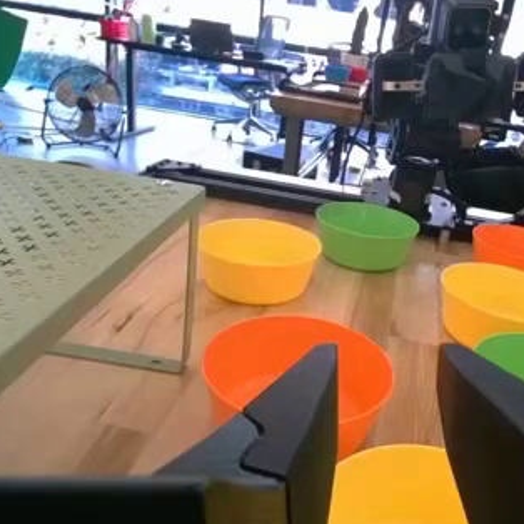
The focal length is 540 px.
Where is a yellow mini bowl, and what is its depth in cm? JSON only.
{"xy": [523, 294], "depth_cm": 53.0}
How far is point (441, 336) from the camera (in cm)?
49.0
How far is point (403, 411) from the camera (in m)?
0.384
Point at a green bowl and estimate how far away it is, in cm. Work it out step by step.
Pixel: (356, 239)
Endpoints: (321, 229), (410, 244)
Size in pixels = sqrt((410 - 321)**2 + (244 - 229)**2) = 90 px
True size ~ 9.9 cm
Distance = focal length * true size / size in pixels = 540 * 9.9 / 90 = 59.4 cm
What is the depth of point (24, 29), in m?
4.228
